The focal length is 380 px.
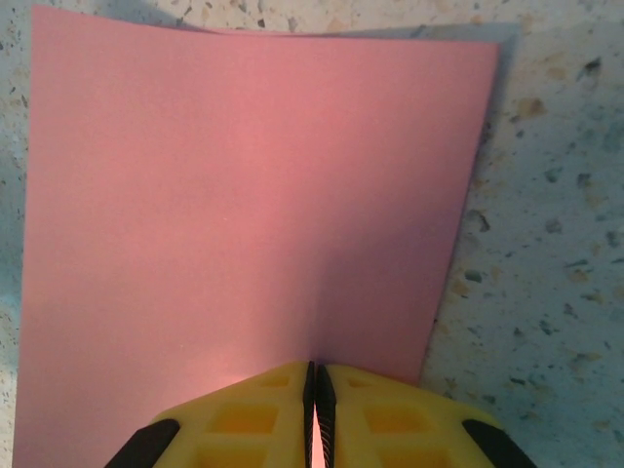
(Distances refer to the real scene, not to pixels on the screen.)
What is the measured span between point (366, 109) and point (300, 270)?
3.6 cm

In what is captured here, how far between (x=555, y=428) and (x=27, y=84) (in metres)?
0.161

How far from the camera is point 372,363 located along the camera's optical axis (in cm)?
8.3

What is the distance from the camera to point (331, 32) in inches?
2.77

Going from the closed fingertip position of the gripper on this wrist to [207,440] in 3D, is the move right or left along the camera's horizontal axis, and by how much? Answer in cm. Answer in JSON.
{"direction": "left", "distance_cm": 1.8}

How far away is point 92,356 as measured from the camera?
118mm

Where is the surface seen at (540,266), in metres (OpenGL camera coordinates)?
(0.039, -0.005, -0.065)

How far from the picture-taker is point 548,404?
0.229ft

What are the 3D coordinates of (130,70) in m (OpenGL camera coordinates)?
(-0.045, 0.041, -0.092)

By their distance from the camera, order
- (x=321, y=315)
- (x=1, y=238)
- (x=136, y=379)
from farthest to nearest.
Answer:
(x=1, y=238) > (x=136, y=379) > (x=321, y=315)

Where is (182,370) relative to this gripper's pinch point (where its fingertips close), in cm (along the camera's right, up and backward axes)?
(-3.8, -0.3, -1.4)

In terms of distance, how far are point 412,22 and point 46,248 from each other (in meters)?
0.120

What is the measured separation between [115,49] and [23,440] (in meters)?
0.142

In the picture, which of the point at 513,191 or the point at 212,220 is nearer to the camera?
the point at 513,191

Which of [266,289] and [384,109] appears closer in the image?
[384,109]

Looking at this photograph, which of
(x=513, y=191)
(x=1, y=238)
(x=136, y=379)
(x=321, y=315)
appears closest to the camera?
(x=513, y=191)

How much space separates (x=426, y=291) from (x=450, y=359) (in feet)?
0.050

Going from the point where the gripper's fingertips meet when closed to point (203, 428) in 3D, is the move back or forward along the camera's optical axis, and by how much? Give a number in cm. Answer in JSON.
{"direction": "back", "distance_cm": 3.2}

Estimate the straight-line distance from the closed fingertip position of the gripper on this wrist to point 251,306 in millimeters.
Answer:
24

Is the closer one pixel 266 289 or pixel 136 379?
pixel 266 289

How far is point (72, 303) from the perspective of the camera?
11.7cm

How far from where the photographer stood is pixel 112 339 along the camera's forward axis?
4.49 inches

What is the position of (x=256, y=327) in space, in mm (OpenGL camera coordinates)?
(-14, -22, -93)

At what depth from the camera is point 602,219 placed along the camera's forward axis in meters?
0.059

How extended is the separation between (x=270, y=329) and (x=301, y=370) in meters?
0.014

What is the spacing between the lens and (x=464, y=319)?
0.073 metres

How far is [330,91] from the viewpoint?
0.235ft
